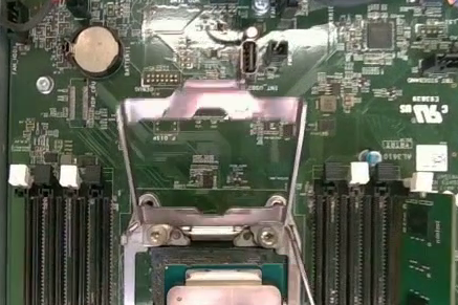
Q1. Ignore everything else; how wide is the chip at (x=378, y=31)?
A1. It measures about 1.1 centimetres.

